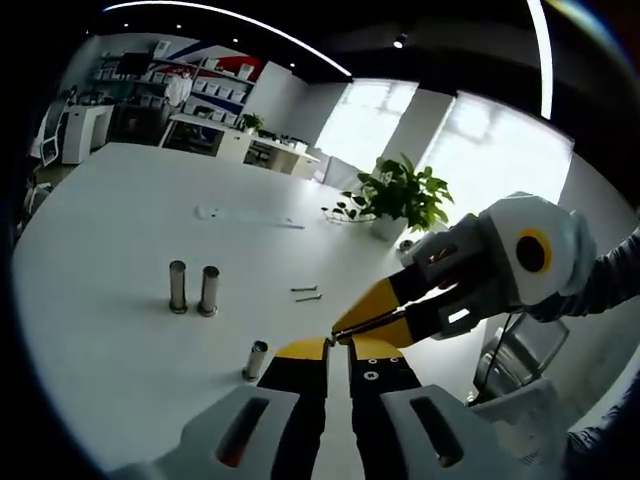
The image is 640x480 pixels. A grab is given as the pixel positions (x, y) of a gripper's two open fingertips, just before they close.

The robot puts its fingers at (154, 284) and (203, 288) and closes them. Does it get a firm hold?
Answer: No

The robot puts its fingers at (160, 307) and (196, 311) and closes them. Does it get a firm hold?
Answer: No

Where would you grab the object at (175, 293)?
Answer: [[161, 285], [194, 287]]

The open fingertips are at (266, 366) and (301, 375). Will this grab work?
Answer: No

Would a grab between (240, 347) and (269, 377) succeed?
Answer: Yes

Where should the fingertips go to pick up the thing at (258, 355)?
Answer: [[238, 353], [272, 369]]

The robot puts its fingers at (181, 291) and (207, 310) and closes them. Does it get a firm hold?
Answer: No

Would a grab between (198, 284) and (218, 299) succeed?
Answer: Yes

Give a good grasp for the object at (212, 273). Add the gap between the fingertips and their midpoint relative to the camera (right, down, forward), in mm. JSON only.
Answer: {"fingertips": [[192, 288], [225, 294]], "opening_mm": 42, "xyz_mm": [-143, 55, 210]}

